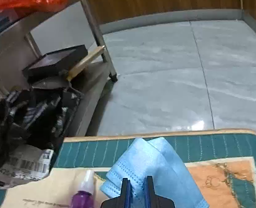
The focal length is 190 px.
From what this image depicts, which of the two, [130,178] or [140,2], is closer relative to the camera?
[130,178]

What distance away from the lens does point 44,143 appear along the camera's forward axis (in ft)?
0.54

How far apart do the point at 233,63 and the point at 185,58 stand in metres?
0.24

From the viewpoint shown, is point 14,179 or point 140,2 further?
point 140,2

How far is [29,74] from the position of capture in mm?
774

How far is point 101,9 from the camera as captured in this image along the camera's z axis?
143.9 cm

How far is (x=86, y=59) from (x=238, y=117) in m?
0.57

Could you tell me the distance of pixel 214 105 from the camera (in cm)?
63.3

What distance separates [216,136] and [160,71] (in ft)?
2.16

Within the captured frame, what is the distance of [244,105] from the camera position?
1.941 feet

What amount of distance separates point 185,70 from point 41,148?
790 mm

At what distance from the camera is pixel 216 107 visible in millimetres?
622

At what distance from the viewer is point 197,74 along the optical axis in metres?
0.79

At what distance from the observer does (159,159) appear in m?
0.13

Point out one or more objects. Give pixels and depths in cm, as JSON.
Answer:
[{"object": "patterned mat", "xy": [225, 180], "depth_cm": 20.6}, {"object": "purple spray bottle", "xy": [82, 205], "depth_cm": 22.0}, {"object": "blue face mask", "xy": [153, 162], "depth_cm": 12.8}]

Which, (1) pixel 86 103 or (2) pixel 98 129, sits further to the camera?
(2) pixel 98 129

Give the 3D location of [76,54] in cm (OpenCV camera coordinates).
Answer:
(-19.9, -19.5, 70.5)

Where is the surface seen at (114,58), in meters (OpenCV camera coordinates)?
(-0.082, -0.276, 1.134)
